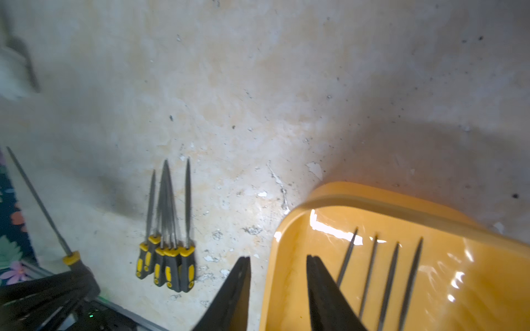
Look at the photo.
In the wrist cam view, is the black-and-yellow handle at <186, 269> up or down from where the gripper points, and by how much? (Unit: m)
The TCP, moving up or down in the tool frame to center on the black-and-yellow handle at <186, 269>, needs to go 0.144 m down.
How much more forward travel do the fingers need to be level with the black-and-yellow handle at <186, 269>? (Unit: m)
The axial distance from the jaws to the black-and-yellow handle at <186, 269> is 0.098 m.
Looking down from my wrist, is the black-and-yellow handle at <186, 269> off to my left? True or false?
true
